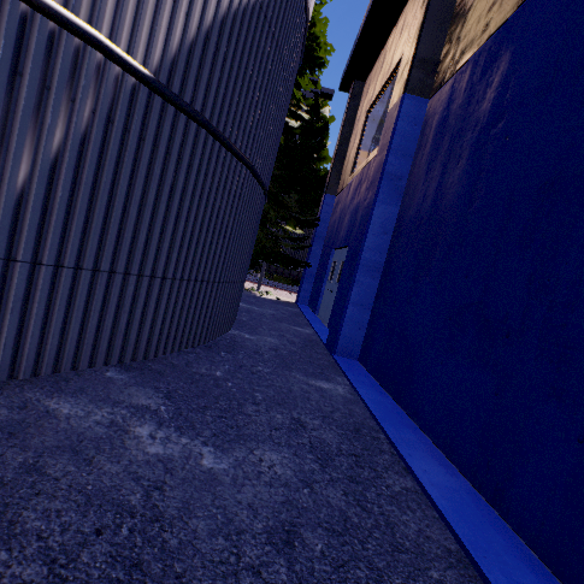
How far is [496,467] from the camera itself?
10.0 ft

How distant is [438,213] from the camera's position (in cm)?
544

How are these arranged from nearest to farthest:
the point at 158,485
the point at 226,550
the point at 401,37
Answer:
the point at 226,550, the point at 158,485, the point at 401,37

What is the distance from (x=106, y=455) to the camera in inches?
93.8

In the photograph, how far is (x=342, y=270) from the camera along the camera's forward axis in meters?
11.3

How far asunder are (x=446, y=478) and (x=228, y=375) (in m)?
2.55

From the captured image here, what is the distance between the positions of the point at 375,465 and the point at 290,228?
50.4ft

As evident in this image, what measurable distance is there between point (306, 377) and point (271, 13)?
4982 mm

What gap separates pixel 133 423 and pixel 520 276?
3.39 metres

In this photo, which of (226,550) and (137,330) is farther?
(137,330)

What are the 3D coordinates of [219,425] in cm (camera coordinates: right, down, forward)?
(-62, 114, 324)

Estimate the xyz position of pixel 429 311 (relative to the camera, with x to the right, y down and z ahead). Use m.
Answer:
(1.72, 0.25, 4.95)

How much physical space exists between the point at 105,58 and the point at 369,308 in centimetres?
573

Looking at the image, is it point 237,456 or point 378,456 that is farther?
point 378,456

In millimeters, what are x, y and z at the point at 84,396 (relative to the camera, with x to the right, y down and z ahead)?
(-1711, 864, 3091)

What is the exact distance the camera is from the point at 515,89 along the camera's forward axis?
426cm

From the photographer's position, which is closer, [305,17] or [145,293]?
[145,293]

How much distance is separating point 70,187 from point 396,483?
355cm

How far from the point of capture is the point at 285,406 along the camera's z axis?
412 centimetres

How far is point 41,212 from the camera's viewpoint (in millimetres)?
2940

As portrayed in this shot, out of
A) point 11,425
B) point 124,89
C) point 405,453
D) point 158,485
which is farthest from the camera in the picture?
point 405,453

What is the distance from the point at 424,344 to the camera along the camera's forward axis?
15.9ft

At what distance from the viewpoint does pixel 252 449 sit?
2.97 meters
